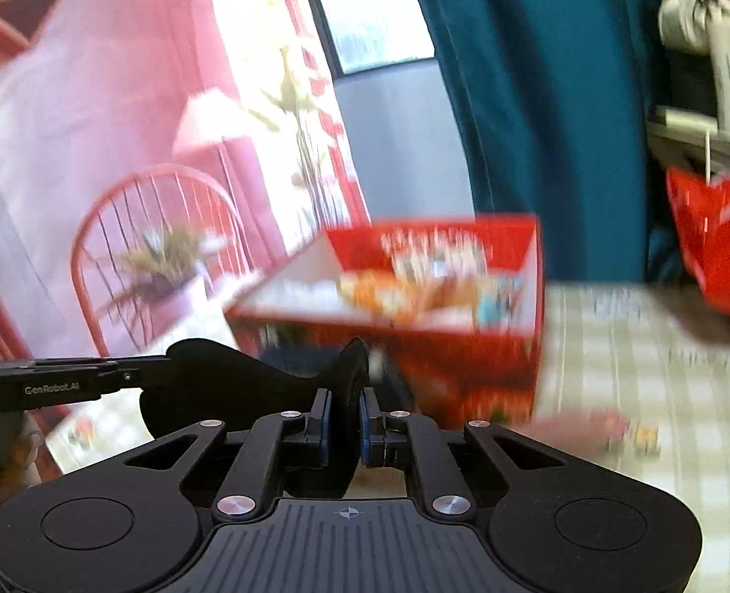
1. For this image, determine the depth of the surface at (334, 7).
About 165cm.
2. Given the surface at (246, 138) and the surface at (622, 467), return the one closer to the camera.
The surface at (622, 467) is closer.
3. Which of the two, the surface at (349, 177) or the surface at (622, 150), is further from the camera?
Farther: the surface at (349, 177)
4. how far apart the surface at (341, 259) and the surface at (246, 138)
About 46cm.
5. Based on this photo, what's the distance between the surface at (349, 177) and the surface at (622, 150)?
approx 88cm
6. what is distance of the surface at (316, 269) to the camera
Around 49cm.
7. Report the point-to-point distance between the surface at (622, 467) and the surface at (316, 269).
I'd say 43cm.
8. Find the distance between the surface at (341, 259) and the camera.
The depth is 54cm.
